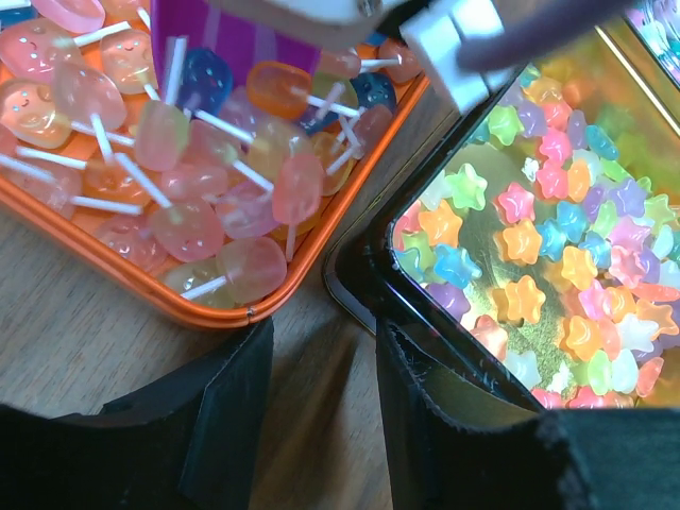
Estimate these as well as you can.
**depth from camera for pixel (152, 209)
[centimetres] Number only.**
13

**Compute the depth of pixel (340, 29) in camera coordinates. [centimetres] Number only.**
9

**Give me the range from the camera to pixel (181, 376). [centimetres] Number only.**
9

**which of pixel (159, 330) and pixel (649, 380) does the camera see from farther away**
pixel (649, 380)

